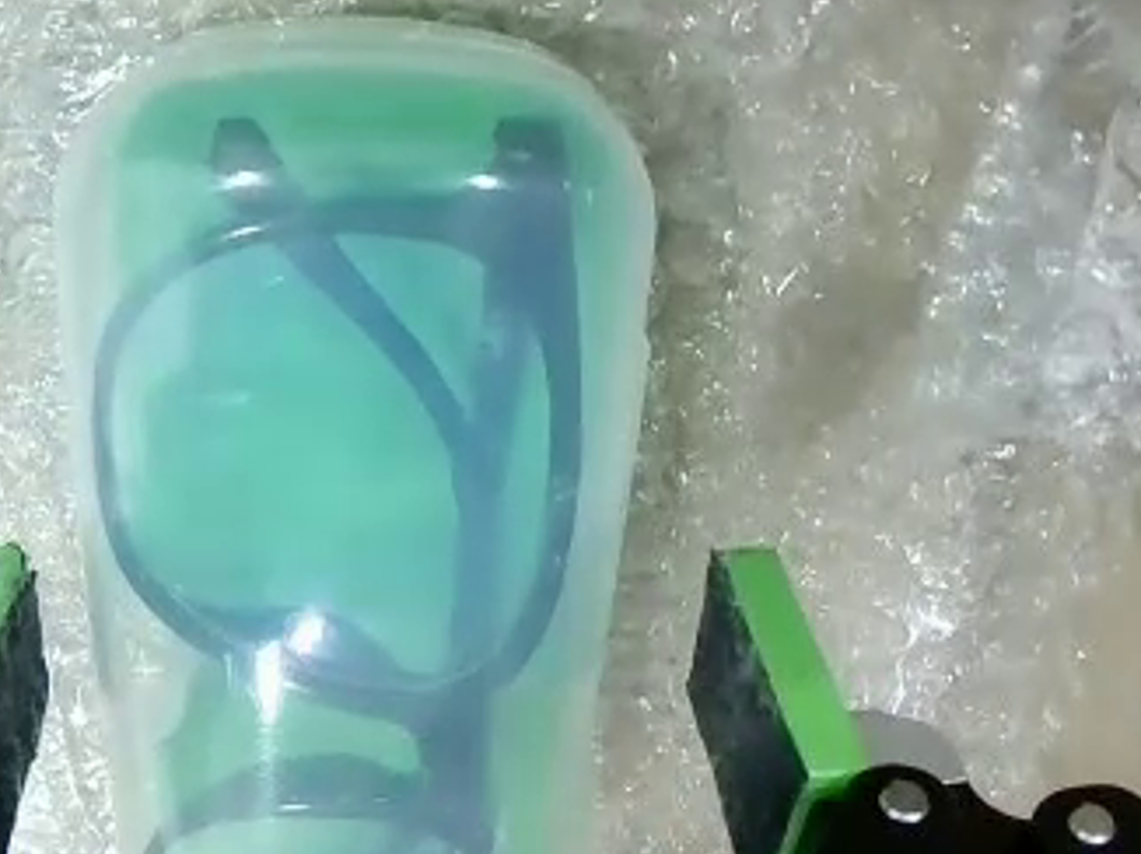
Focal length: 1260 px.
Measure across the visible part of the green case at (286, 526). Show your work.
Actual span ≈ 6.0 cm
Edges: (86, 532), (625, 517)
Apparent span = √((625 - 86)² + (532 - 517)²) = 539 px
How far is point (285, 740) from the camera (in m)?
0.139
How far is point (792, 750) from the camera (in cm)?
10.5
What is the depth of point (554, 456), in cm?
12.7
